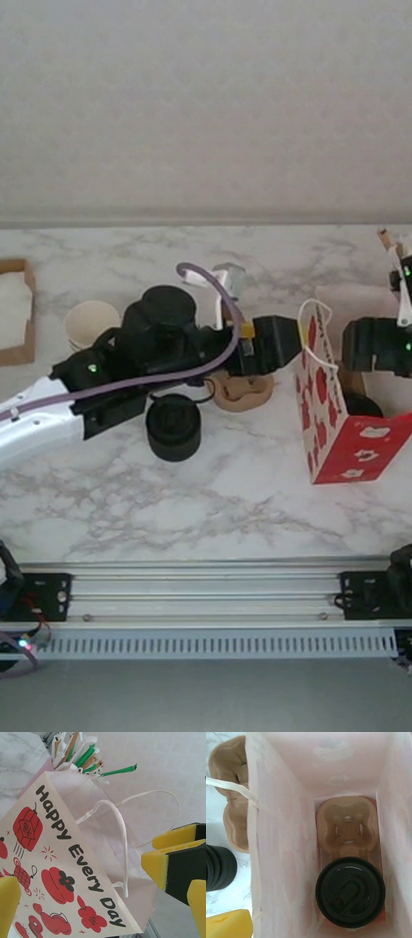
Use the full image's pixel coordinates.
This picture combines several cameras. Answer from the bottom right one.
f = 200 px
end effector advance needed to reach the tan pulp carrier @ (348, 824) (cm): 29.7
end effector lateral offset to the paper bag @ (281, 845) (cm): left 5.1
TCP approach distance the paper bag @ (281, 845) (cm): 9.8
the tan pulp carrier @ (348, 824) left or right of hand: right
